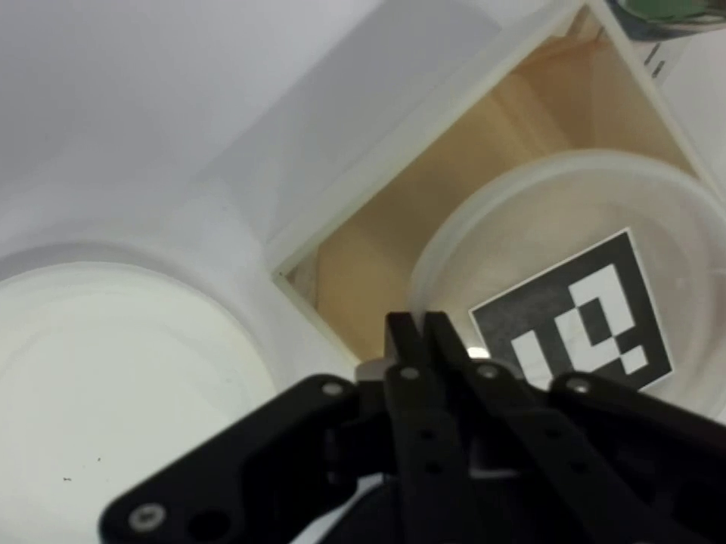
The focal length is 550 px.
**How far does the spot at pixel x=274, y=44 lie from the point of view of this shot?**
The estimated depth of the spot at pixel x=274, y=44 from the camera is 21.7 cm.

**How far is the spot at pixel x=161, y=381 from me, looking through this camera?**
Along the camera's viewing axis, the spot at pixel x=161, y=381 is 23.0 cm out.

**Camera-to-spot at pixel x=441, y=63 range?**
In camera coordinates, the spot at pixel x=441, y=63 has a depth of 23.2 cm.

**Would you say the lid located at x=687, y=234 is behind the spot at pixel x=150, y=204, depth-wise, from the camera's view?**
No.

**Distance of the spot at pixel x=634, y=335 from the lens?**
Seen from the camera, the spot at pixel x=634, y=335 lies at a depth of 19.5 cm.

**For this image, is the camera closer to the spot at pixel x=231, y=201 or not, when compared with the spot at pixel x=457, y=480?**
No.

